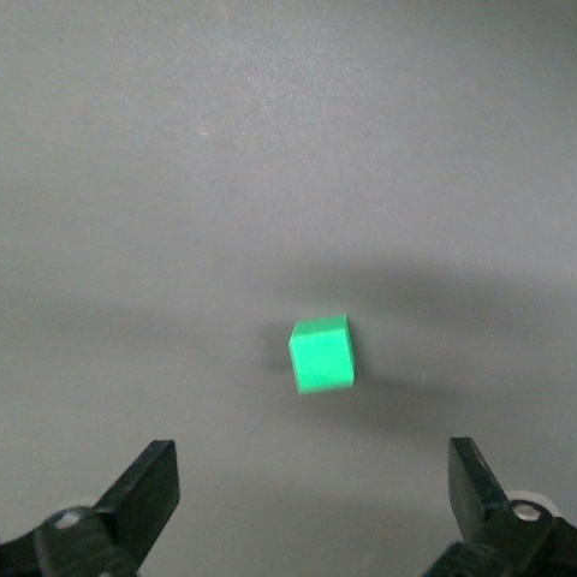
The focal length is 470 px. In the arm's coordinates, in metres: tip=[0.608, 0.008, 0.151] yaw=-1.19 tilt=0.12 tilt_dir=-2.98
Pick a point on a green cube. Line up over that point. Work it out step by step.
Green cube: at (320, 341)
Going straight down, the gripper lands at: (332, 353)
Offset right in the picture ≈ -0.006 m
Offset up in the picture ≈ 0.008 m
Picture right, in the arm's axes = (cos(yaw), sin(yaw)) = (cos(-1.19), sin(-1.19)) = (0.372, -0.928)
Picture up, in the arm's axes = (-sin(yaw), cos(yaw)) = (0.928, 0.372)
Move = offset right * picture right + offset up * picture up = -0.006 * (0.372, -0.928) + 0.008 * (0.928, 0.372) = (0.005, 0.009) m
Goal = tip + move = (0.608, 0.008) + (0.005, 0.009) = (0.613, 0.017) m
Length of the move = sqrt(0.005^2 + 0.009^2) = 0.010 m
Lined up to begin with (within 0.02 m)? 0.010 < 0.02, so yes
